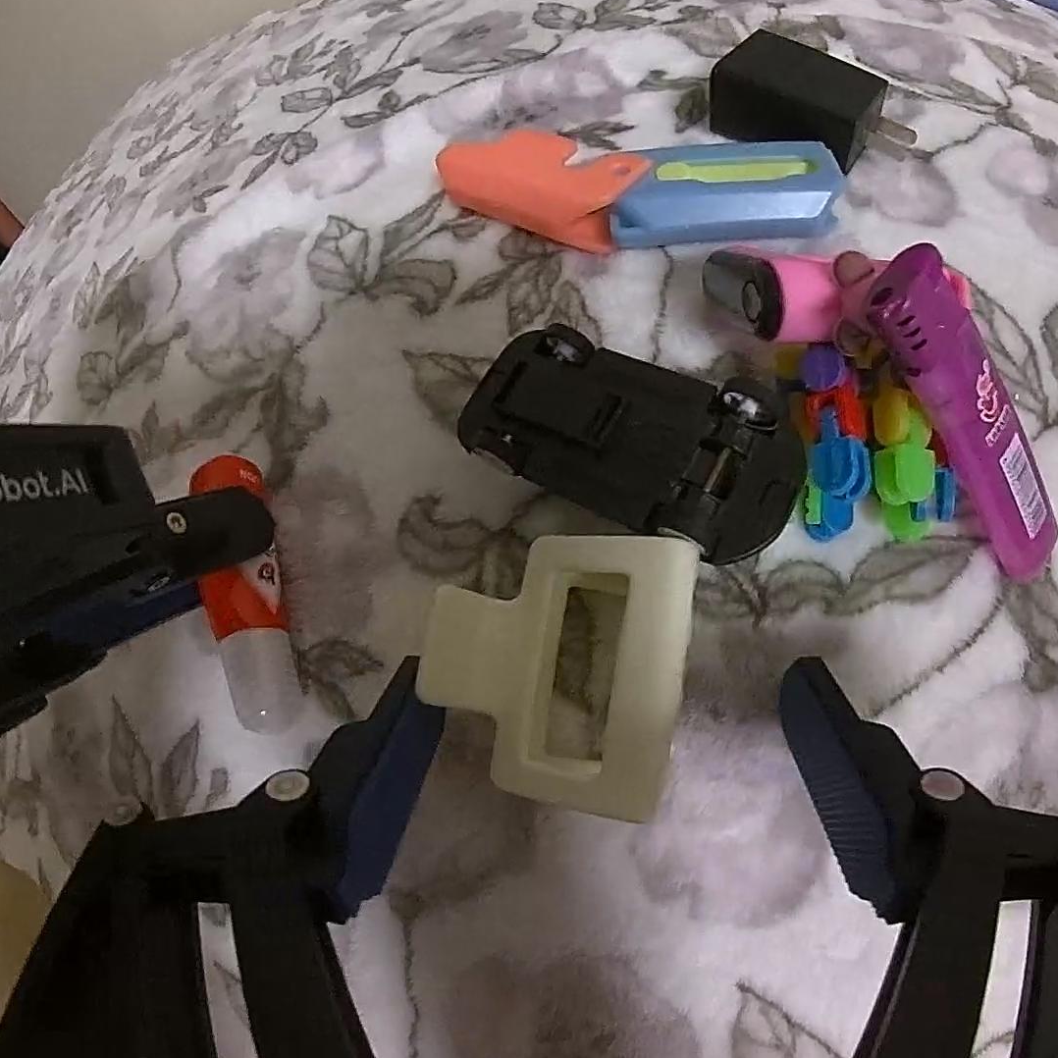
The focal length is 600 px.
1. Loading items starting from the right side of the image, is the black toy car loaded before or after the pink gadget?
After
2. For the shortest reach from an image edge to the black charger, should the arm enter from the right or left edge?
Right
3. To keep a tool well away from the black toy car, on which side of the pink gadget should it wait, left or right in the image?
Right
